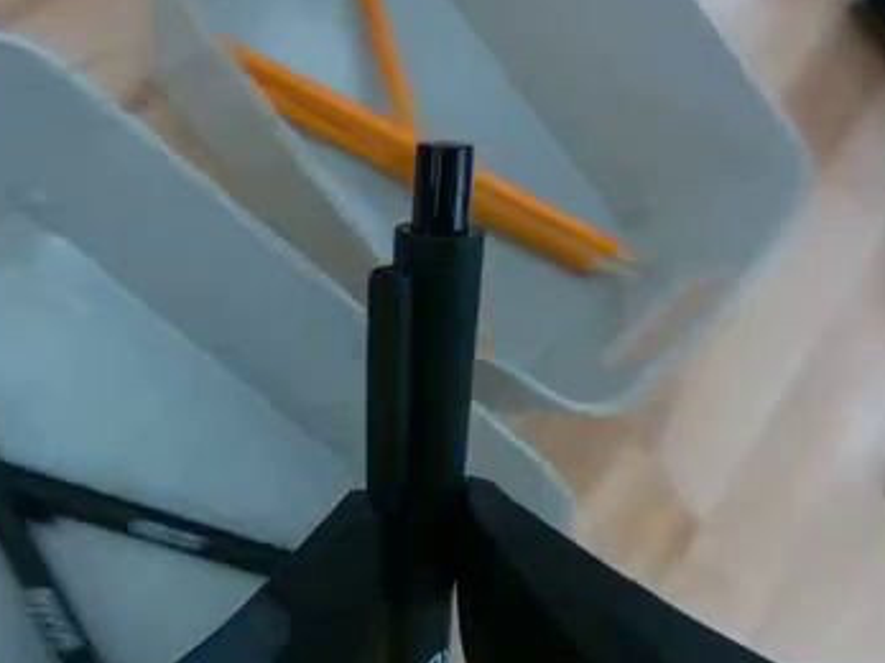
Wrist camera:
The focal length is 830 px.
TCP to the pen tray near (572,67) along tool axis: 240mm.
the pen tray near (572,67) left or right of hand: Right.
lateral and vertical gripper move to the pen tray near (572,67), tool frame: 78mm to the right / 60mm up.
